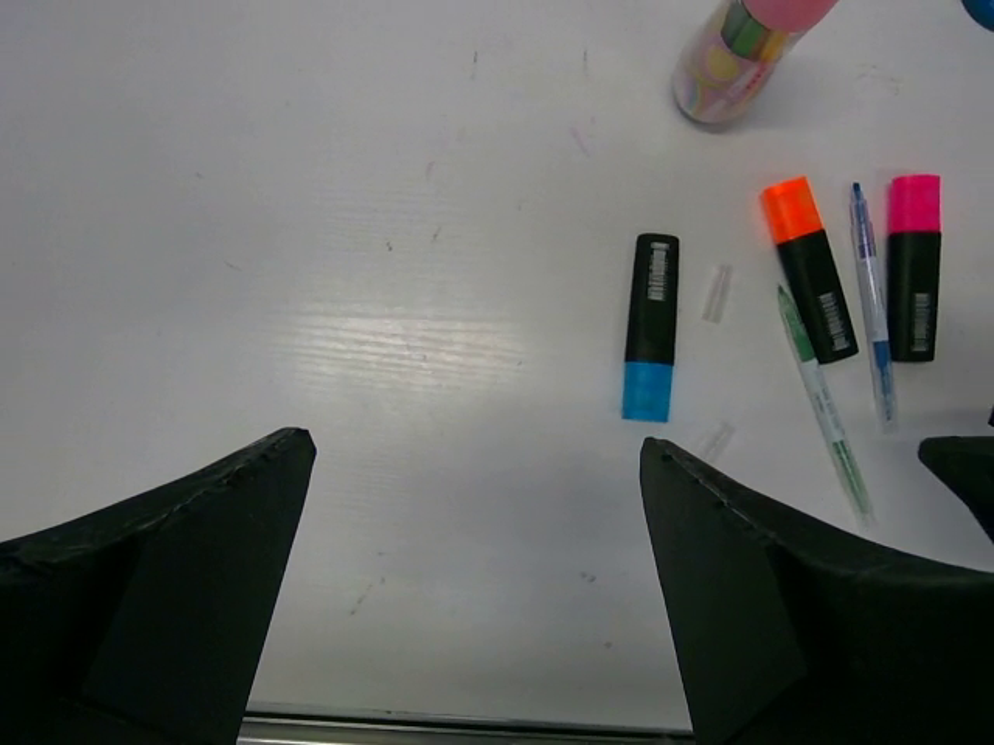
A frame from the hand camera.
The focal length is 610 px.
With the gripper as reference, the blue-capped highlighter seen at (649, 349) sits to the right.
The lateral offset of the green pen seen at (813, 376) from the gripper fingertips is eighteen centimetres to the right.
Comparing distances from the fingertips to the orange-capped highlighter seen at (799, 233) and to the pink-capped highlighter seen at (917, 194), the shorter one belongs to the orange-capped highlighter.
